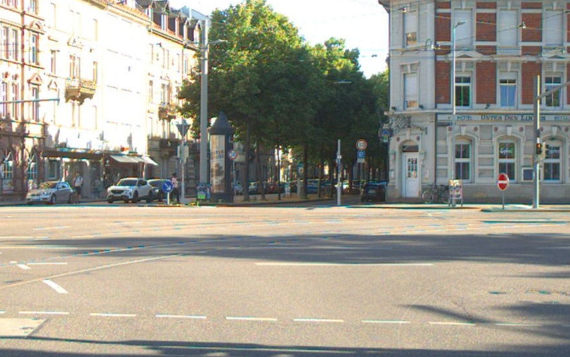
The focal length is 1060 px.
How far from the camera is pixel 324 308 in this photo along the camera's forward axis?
1169cm

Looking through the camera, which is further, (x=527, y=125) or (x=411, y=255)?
(x=527, y=125)

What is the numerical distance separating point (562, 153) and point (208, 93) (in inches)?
883

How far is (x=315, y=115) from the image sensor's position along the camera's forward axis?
76.1 metres

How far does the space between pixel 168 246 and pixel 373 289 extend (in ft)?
22.7

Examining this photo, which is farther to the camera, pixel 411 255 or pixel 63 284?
pixel 411 255

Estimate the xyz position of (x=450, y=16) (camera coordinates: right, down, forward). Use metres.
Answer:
(9.02, -8.45, 58.55)

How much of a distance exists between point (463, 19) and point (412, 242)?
38869 mm

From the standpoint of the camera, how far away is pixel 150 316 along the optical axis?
34.5ft

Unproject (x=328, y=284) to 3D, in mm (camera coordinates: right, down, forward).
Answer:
(563, 1329, 13998)

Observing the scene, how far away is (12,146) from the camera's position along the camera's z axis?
70963 millimetres

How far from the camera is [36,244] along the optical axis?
1986 cm

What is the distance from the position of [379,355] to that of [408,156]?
51562 mm

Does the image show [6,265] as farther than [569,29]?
No

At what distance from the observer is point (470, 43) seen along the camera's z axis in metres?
58.8

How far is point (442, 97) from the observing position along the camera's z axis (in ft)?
192

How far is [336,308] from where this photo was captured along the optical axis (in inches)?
459

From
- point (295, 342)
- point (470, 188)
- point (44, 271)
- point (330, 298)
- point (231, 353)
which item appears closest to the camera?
point (231, 353)

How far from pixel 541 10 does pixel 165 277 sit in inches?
1907

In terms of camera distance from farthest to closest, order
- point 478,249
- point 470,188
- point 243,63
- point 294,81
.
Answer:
point 294,81
point 243,63
point 470,188
point 478,249

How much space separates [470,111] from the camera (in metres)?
58.5

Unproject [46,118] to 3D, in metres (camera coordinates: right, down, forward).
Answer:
(-17.30, -4.13, 75.66)

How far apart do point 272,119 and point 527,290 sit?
179 feet
